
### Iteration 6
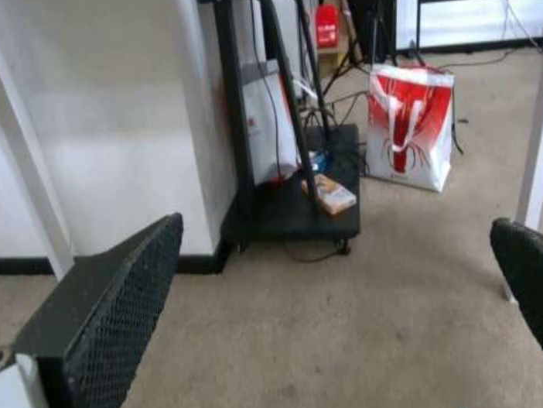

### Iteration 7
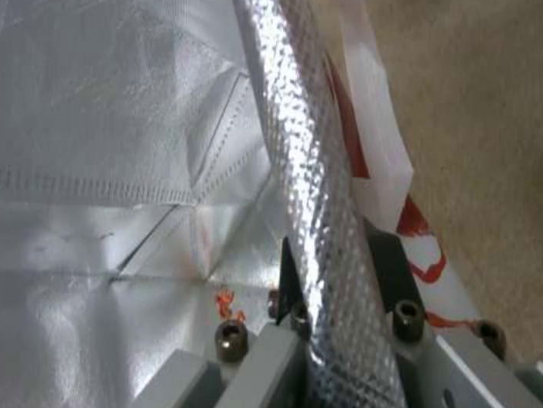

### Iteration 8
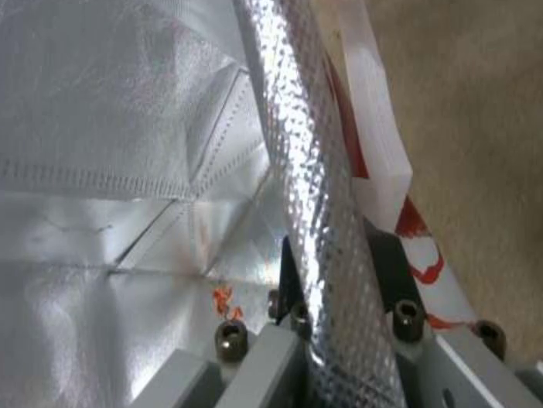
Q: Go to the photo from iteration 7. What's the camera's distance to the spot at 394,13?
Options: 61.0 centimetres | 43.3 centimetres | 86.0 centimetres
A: 86.0 centimetres
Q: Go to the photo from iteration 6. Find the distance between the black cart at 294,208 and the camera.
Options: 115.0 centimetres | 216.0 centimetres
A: 115.0 centimetres
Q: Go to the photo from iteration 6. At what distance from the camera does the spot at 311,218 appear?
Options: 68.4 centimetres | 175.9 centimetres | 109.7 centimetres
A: 109.7 centimetres
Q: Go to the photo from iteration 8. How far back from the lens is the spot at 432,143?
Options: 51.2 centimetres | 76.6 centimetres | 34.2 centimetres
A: 76.6 centimetres
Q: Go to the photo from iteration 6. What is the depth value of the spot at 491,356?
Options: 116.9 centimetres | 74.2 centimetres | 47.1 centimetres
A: 74.2 centimetres
